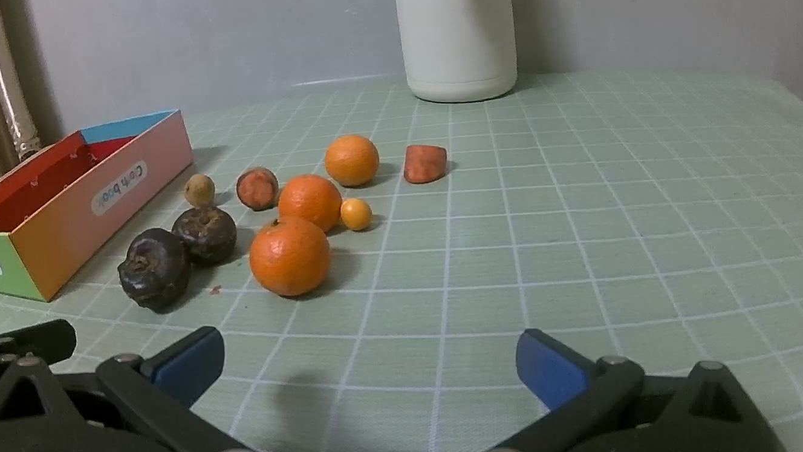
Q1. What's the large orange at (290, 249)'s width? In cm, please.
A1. 4.1

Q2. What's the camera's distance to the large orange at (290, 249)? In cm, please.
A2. 21.4

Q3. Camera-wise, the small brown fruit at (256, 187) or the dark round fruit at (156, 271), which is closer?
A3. dark round fruit

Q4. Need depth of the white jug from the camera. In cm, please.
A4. 40.9

